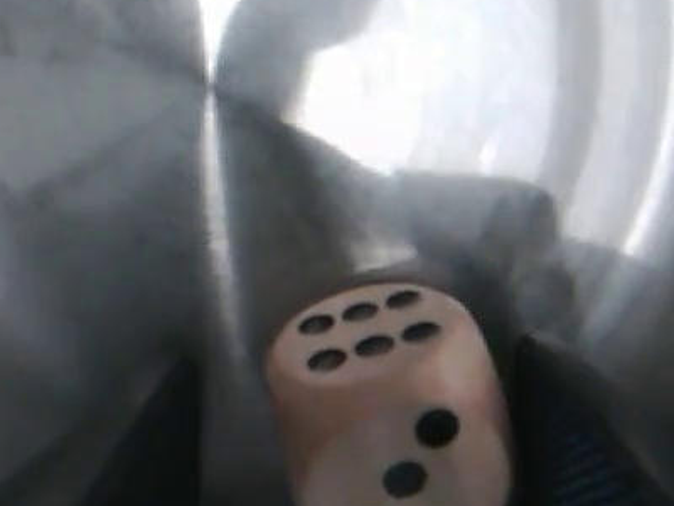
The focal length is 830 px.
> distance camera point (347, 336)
Roughly 0.115 m from the viewpoint.
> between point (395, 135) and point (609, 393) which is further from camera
My answer is point (395, 135).
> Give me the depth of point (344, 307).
Depth: 0.122 m.
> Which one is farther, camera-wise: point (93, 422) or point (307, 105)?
Point (307, 105) is deeper.
